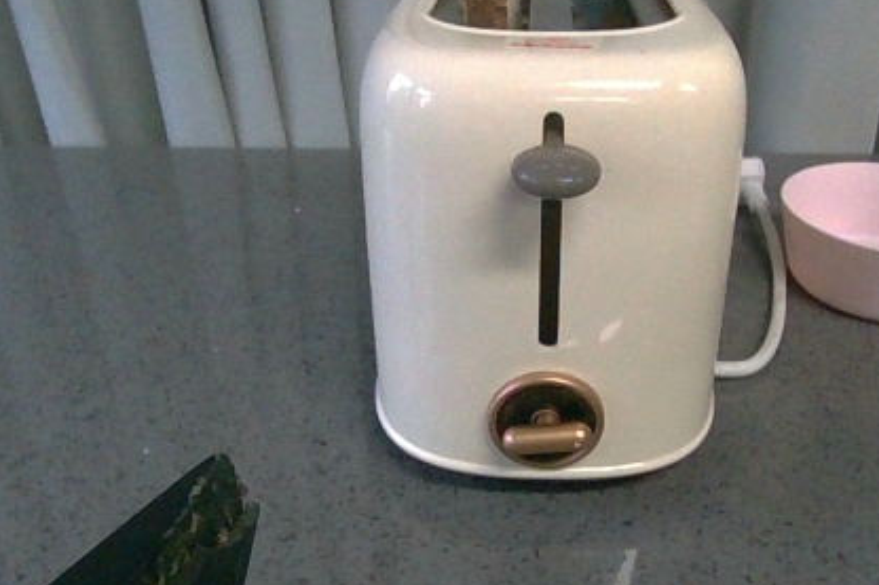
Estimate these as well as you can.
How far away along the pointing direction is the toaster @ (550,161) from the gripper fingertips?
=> The toaster @ (550,161) is 13.3 centimetres ahead.
